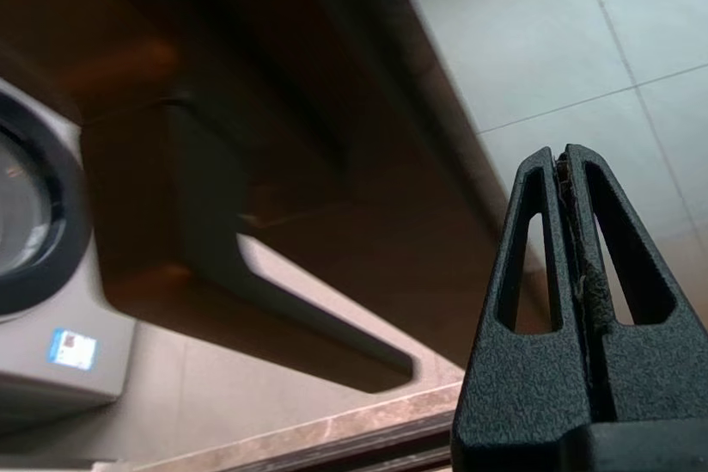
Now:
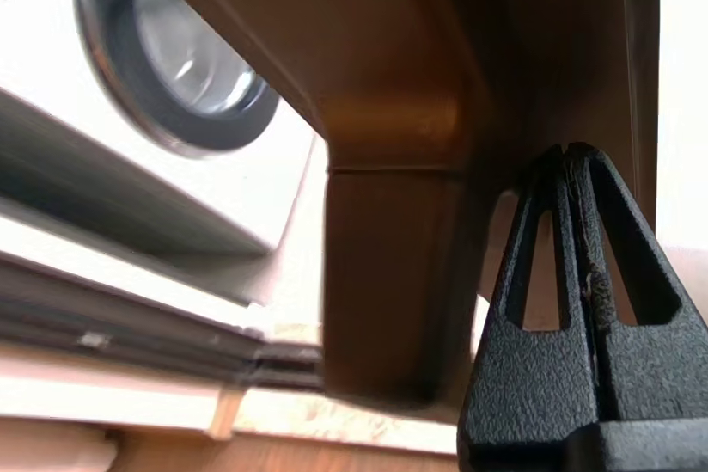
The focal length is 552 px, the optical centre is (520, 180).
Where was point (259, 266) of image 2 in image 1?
[104, 420]
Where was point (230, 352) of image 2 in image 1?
out of view
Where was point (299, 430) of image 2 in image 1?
out of view
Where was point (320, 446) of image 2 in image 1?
out of view
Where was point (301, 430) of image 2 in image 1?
out of view
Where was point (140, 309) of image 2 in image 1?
out of view
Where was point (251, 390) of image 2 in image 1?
out of view
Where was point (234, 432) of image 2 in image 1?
out of view
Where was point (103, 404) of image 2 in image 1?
out of view
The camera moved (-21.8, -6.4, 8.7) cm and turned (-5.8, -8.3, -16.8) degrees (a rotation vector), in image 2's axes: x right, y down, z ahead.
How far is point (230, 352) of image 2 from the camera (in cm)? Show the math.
In image 1: out of view, so can't triangulate
Depth ~ 110.7 cm
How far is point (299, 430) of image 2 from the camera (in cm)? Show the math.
In image 1: out of view, so can't triangulate
Depth ~ 117.6 cm
